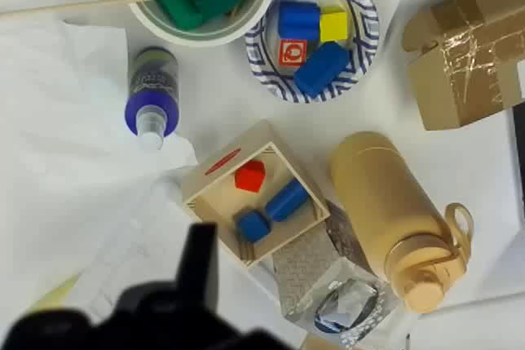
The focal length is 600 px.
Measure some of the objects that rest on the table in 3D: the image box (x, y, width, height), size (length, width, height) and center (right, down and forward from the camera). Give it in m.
purple glue bottle: [125, 47, 54, 103]; [0.048, 0.039, 0.184]; [-0.109, -0.085, 0.602] m
tan water bottle: [330, 132, 144, 181]; [0.105, 0.080, 0.244]; [0.151, 0.035, 0.668] m

